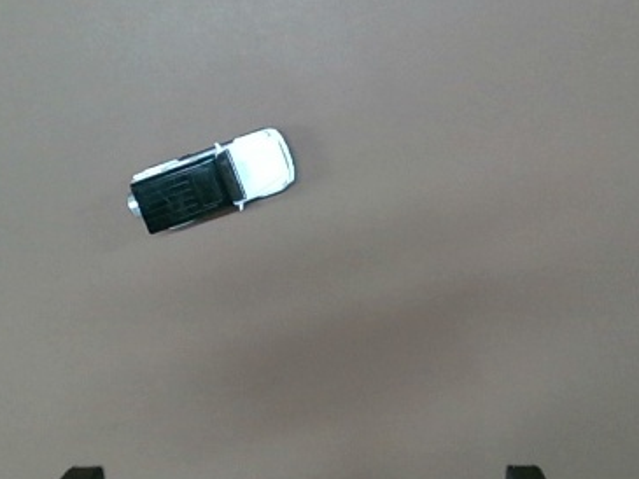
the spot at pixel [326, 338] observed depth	23.6 inches
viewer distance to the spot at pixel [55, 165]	22.2 inches
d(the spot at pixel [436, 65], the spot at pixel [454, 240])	5.8 inches
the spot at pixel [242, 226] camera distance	22.7 inches
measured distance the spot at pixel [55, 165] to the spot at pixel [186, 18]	6.4 inches
